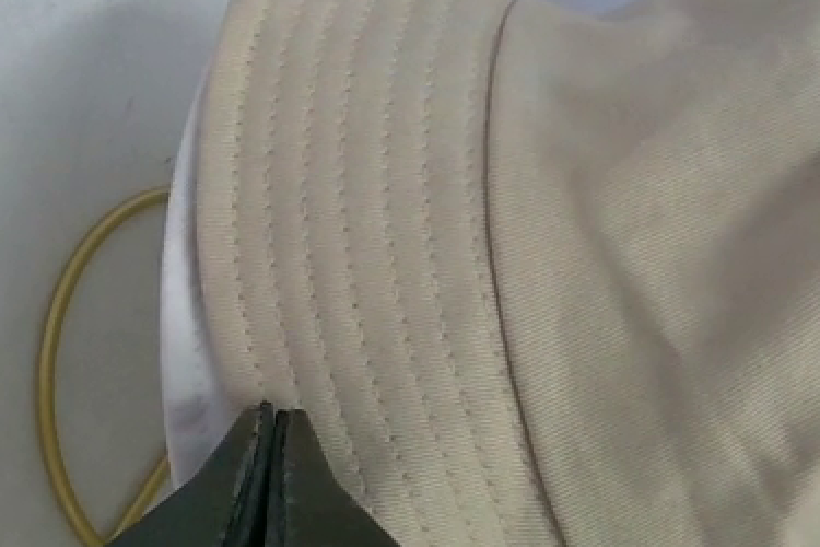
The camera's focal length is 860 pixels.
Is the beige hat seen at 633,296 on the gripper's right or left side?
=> Right
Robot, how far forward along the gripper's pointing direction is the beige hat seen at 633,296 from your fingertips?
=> 16 mm
